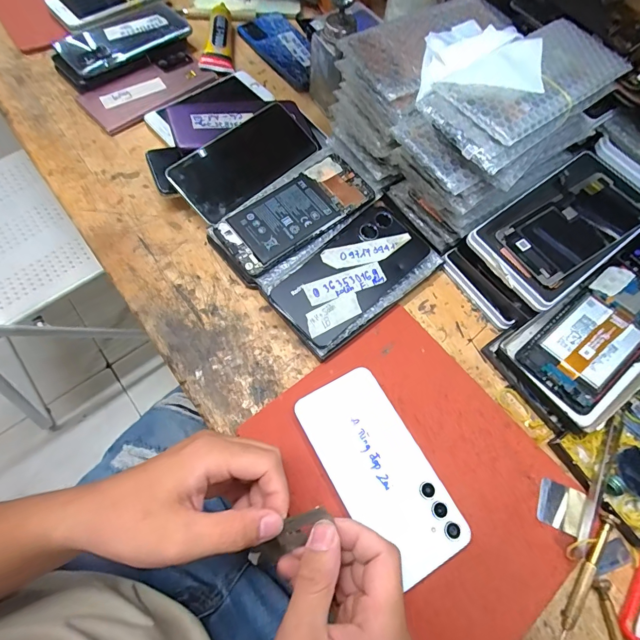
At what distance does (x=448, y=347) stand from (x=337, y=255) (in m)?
0.141

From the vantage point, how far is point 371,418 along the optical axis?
32.9cm

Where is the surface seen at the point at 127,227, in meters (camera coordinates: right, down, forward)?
(-0.202, -0.097, 0.404)

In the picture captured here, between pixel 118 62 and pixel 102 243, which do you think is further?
pixel 118 62

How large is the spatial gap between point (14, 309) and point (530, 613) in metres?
0.806

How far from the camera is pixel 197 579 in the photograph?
1.363 feet

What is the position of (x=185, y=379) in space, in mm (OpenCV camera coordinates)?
(-119, 53, 340)

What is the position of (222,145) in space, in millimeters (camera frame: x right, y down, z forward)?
(-105, -187, 411)

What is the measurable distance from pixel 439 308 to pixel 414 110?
0.611ft

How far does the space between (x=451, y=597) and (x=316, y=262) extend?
29.2 centimetres

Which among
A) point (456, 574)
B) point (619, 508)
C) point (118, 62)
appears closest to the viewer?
point (456, 574)

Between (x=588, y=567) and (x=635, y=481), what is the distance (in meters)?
0.079

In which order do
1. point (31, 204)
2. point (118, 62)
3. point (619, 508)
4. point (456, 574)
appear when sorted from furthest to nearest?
point (31, 204), point (118, 62), point (619, 508), point (456, 574)

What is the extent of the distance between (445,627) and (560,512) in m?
0.130

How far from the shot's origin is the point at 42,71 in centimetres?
47.8

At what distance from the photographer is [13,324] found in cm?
60.8

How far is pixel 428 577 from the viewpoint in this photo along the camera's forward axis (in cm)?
28.5

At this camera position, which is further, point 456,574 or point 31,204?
point 31,204

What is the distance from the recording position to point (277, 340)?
1.206 feet

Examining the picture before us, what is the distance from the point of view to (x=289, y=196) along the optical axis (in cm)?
39.4

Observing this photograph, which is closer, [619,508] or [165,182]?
[619,508]

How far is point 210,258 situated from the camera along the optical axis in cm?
39.8

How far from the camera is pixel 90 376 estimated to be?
3.290 feet
